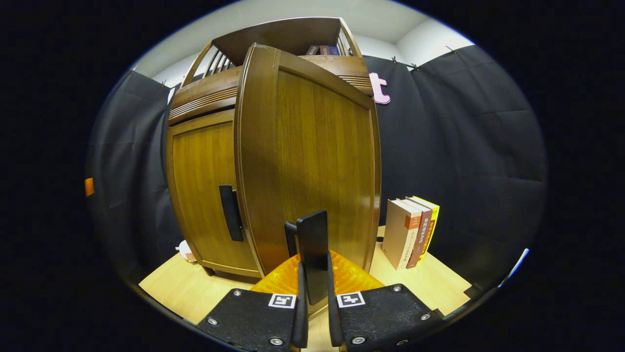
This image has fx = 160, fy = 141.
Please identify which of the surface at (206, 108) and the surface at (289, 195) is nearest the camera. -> surface at (289, 195)
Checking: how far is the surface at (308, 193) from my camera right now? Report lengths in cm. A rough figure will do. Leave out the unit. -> 19
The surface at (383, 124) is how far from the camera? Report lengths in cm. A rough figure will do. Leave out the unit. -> 90
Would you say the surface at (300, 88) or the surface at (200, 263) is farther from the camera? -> surface at (200, 263)
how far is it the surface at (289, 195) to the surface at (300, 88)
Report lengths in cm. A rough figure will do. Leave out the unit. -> 15
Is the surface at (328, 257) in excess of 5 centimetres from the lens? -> yes
